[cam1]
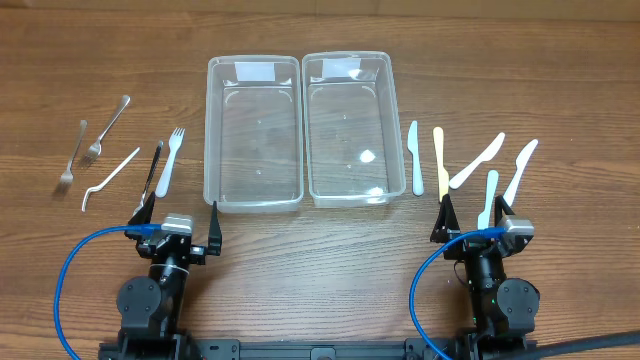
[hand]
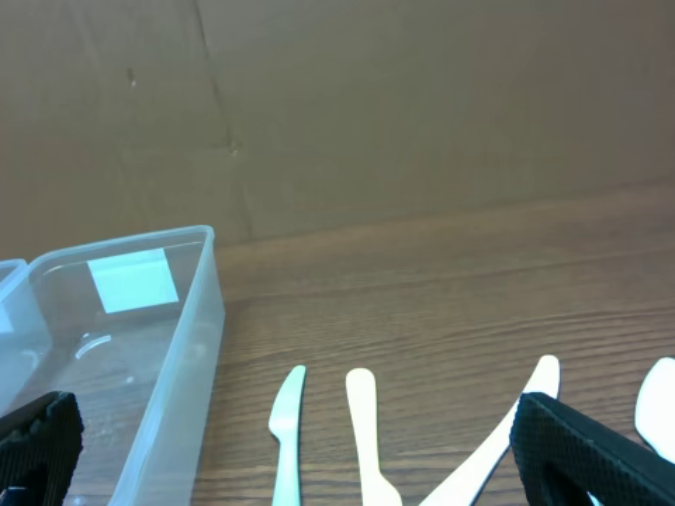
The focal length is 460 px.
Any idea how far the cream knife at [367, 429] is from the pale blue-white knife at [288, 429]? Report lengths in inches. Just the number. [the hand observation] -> 2.2
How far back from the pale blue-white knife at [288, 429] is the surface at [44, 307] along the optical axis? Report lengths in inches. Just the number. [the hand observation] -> 4.4
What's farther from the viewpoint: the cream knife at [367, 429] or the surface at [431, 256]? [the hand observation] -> surface at [431, 256]
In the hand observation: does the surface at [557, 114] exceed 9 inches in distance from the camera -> Yes
